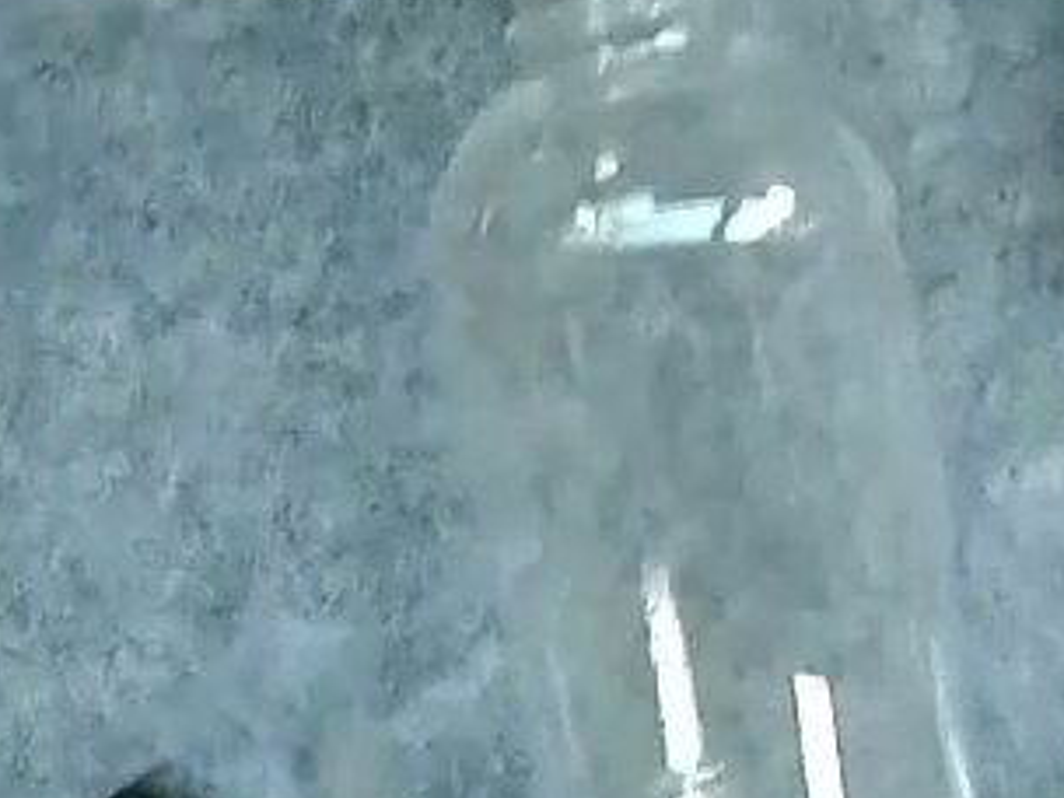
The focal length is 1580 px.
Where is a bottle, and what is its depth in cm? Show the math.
Pixel: (691, 421)
Edges: (483, 540), (939, 469)
Apparent size = sqrt((939 - 483)^2 + (540 - 469)^2) = 461 px
Real size ≈ 4.8 cm
Depth = focal length * real size / apparent size = 1580 * 4.8 / 461 = 16.5 cm
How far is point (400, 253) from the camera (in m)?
0.160
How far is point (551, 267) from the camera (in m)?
0.160
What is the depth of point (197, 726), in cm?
17.6
